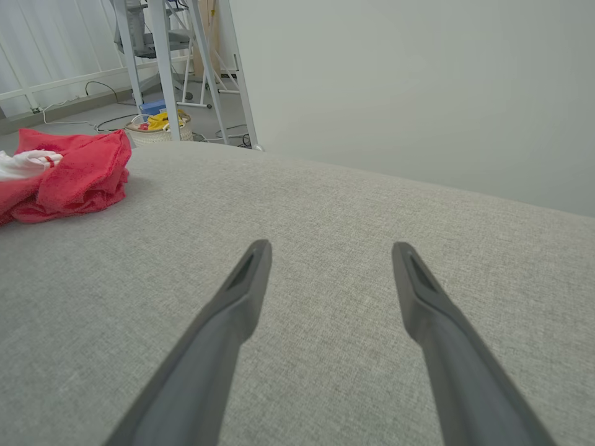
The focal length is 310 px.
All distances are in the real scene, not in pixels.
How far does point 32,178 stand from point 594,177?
0.663 m

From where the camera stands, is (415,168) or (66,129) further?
(66,129)

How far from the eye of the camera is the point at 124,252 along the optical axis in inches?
10.18

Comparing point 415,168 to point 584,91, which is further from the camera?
point 415,168

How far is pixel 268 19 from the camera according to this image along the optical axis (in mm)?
586

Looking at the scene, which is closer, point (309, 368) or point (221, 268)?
point (309, 368)

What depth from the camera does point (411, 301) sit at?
8.2cm

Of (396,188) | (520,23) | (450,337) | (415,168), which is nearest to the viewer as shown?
(450,337)

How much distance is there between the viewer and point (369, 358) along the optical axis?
0.152 meters

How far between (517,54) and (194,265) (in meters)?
0.465

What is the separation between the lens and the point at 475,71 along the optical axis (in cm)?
40.9

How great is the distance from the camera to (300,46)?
0.572 meters

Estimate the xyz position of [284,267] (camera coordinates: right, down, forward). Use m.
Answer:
(-0.008, 0.031, 0.216)

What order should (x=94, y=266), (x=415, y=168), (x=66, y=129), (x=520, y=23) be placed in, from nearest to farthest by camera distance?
(x=94, y=266), (x=520, y=23), (x=415, y=168), (x=66, y=129)

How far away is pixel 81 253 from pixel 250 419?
0.709 feet

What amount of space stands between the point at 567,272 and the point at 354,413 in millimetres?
167

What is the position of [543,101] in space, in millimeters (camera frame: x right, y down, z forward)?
(331, -164, 375)

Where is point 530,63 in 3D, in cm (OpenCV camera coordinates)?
(30.4, -20.9, 36.3)

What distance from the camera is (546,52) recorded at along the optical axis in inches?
13.69

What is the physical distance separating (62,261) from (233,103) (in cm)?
230.7

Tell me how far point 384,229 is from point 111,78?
331.2cm

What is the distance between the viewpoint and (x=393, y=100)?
1.668ft

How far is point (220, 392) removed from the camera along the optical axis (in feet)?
0.221
